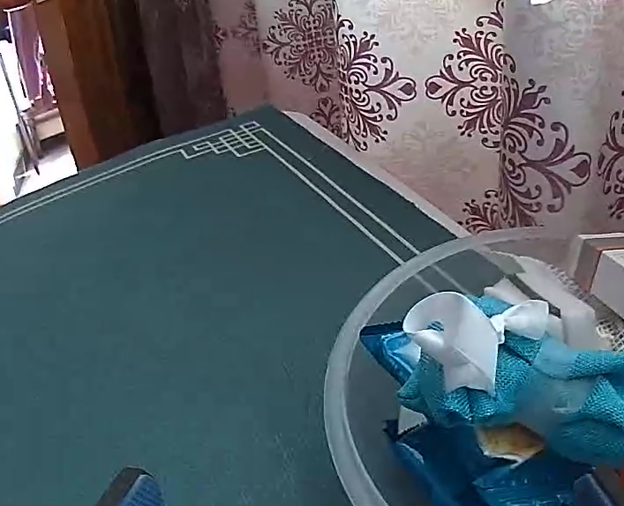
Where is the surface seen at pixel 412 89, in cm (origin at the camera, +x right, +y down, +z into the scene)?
(7.8, -13.3, 41.9)

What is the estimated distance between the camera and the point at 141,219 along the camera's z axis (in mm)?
415

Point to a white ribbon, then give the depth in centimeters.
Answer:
[465, 338], 14.3 centimeters

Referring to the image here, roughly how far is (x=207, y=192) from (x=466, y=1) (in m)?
0.256

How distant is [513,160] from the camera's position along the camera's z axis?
28.9 cm

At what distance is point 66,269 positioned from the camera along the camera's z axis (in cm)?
37.4

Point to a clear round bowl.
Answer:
(358, 477)

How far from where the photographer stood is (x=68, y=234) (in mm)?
415

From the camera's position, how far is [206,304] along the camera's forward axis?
0.323 metres

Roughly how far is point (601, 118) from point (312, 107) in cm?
49.4

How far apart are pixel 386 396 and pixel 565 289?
0.296 feet

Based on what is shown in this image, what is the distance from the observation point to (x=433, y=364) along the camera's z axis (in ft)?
0.509

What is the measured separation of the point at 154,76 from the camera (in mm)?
967

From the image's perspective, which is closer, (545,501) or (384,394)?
(545,501)

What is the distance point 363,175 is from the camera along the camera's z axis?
0.427 meters

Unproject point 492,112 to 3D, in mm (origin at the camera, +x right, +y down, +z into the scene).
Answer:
(148, -121, 430)

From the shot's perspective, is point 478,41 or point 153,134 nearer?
point 478,41

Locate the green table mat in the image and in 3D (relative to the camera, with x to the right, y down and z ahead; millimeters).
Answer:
(58, 362), at (-153, 61, 296)

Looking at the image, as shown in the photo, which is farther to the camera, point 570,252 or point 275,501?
point 570,252

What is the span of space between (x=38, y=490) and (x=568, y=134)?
0.321m
